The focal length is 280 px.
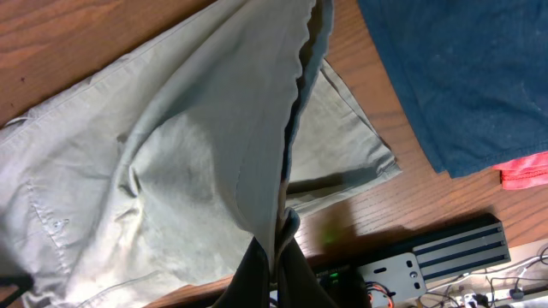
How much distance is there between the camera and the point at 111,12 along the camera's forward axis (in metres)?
0.30

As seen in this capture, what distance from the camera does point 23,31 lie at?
1.016 ft

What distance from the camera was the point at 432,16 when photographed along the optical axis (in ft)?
0.87

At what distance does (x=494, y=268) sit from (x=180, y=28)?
0.48 m

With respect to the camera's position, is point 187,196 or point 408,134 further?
point 187,196

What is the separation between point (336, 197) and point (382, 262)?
95 millimetres

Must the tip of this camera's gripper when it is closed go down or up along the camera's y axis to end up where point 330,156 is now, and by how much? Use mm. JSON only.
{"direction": "up", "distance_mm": 31}

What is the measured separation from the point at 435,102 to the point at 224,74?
0.745 feet

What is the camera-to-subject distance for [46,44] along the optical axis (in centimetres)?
31.2

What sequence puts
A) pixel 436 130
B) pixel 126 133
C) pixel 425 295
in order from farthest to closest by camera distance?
pixel 425 295
pixel 126 133
pixel 436 130

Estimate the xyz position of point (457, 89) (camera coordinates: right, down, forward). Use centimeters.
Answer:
(19.3, -6.6, 28.6)

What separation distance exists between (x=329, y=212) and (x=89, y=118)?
317 mm

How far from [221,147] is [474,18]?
0.29 meters

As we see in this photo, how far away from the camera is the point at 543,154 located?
0.961ft

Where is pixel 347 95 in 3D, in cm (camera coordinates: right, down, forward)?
(8.3, -6.3, 30.3)

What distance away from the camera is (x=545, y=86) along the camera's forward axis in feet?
0.89

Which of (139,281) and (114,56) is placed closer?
(114,56)

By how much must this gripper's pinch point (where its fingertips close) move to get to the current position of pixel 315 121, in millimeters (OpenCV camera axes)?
(50, -71, 221)

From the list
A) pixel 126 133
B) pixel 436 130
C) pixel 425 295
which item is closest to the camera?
pixel 436 130

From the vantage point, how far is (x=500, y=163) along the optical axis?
30.4cm

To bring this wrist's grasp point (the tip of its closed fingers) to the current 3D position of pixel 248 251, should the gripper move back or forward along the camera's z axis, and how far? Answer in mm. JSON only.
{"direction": "back", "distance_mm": 17}

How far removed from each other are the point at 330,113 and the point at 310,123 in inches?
1.00

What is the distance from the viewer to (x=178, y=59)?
303 millimetres

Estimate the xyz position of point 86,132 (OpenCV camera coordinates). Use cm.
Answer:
(-22.9, -2.5, 34.2)

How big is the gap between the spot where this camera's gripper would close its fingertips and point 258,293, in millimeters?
37

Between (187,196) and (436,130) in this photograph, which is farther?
(187,196)

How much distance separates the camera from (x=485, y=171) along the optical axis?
318 millimetres
